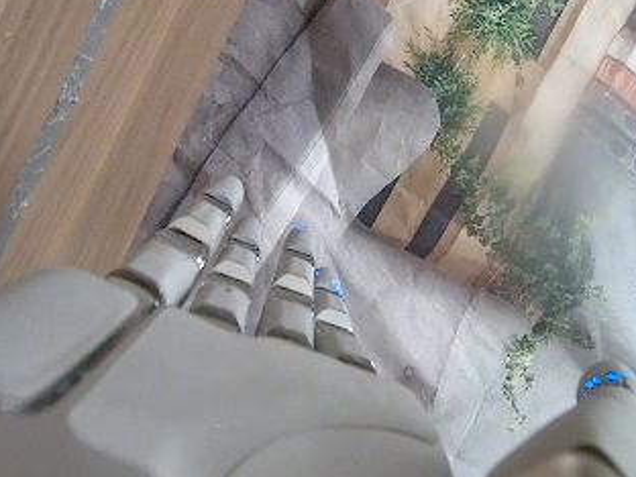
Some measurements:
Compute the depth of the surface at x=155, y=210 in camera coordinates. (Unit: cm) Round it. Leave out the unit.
51
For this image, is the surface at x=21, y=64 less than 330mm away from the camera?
yes
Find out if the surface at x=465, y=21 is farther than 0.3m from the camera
yes
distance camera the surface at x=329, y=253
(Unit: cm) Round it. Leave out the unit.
55
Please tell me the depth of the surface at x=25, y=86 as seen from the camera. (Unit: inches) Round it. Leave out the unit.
9
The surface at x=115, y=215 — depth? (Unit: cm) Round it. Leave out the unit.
41
